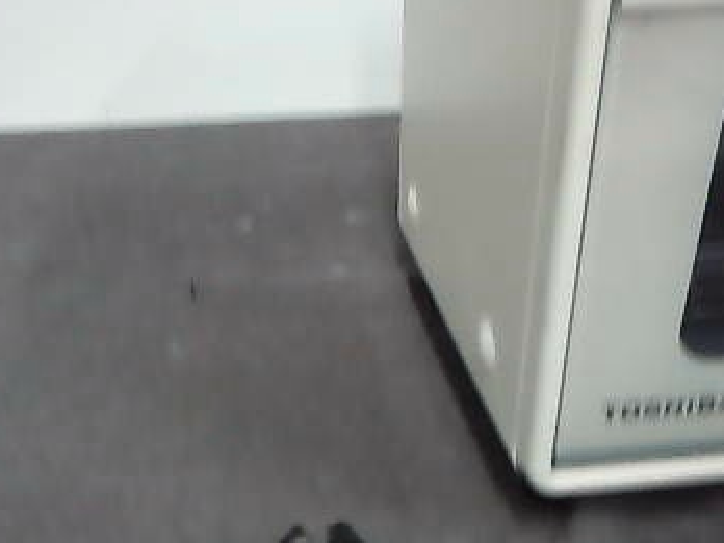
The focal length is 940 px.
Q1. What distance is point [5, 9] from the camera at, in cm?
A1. 65.9 cm from the camera.

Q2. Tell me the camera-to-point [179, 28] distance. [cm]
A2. It's about 67.9 cm away.

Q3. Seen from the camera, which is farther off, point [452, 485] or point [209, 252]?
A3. Point [209, 252], by depth.

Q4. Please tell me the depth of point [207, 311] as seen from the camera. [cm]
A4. 45.1 cm or so.

